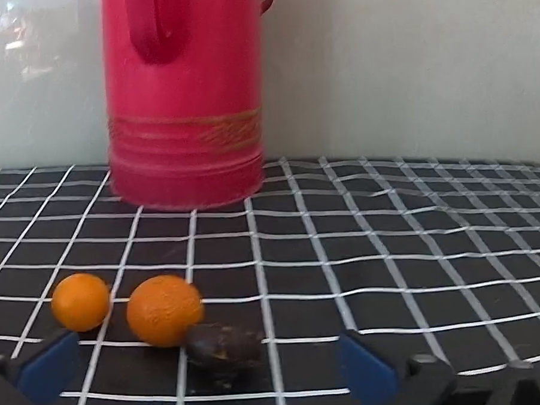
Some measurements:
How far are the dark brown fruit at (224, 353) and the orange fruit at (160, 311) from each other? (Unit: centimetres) 4.1cm
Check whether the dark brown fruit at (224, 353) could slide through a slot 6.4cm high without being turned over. yes
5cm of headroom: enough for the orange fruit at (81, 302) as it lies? yes
